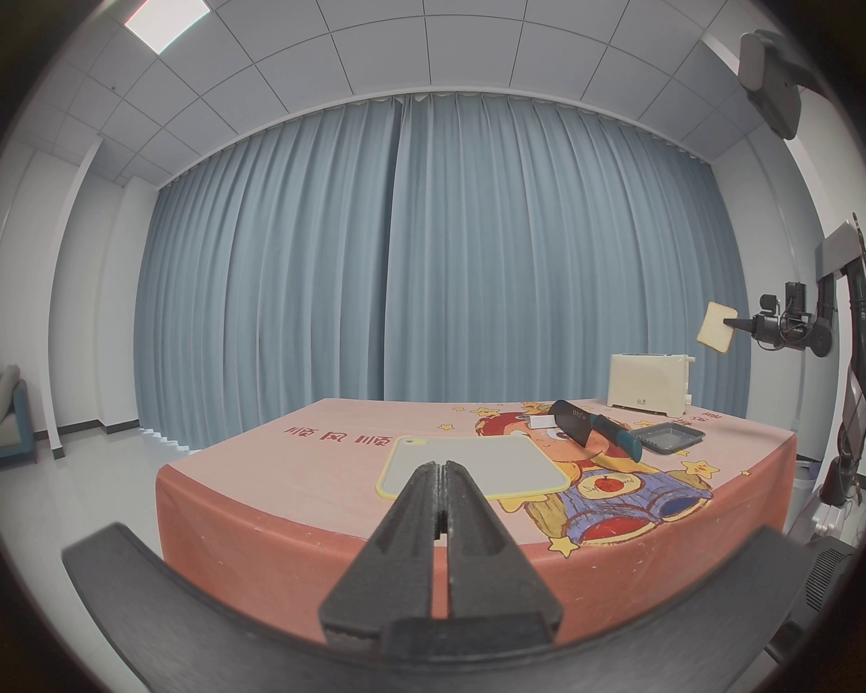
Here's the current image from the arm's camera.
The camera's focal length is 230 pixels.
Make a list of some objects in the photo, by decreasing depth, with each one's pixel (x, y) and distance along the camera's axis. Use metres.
1. blue curtain: [452, 247], 1.227 m
2. black cleaver knife: [577, 422], 0.387 m
3. white cutting board: [504, 466], 0.314 m

